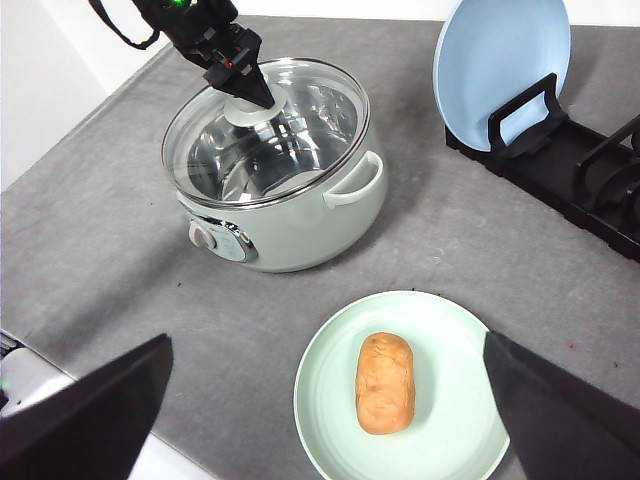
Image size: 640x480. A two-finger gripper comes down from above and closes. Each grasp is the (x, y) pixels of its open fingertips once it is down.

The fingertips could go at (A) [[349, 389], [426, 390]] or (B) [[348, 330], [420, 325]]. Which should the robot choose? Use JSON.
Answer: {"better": "A", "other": "misses"}

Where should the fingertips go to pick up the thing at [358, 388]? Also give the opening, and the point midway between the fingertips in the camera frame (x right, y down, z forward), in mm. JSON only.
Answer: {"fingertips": [[347, 385], [427, 384]], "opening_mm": 74, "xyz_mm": [54, 136, 420]}

